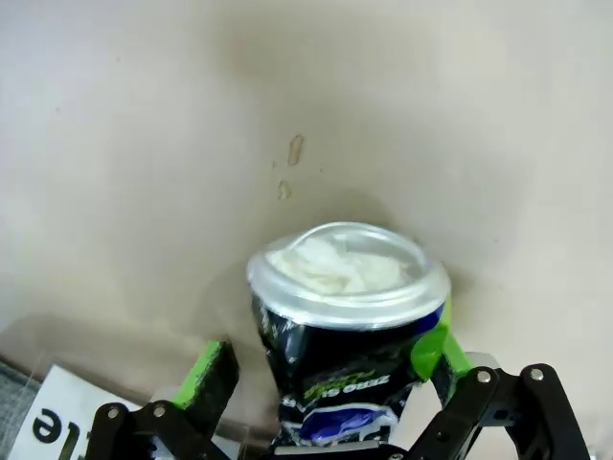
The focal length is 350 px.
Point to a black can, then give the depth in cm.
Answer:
(347, 317), 8.7 cm

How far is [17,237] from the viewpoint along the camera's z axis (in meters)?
0.118

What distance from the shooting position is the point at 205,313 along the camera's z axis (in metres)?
0.132

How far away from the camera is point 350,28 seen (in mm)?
98

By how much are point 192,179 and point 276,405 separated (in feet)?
0.362

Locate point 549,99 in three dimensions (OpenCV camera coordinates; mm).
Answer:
(97, -54, 106)

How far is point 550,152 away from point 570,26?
59 millimetres

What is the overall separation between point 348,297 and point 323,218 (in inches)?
1.49

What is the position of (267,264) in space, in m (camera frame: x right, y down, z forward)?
(-0.011, 0.008, 0.099)

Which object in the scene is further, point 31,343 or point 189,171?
point 31,343

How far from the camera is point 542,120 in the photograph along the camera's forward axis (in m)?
0.109

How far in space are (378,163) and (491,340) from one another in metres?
0.103

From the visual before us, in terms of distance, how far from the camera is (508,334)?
0.144m

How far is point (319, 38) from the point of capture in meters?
0.100

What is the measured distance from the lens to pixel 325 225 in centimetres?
11.7

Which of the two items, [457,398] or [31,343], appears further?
[31,343]

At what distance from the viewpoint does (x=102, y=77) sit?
99 mm
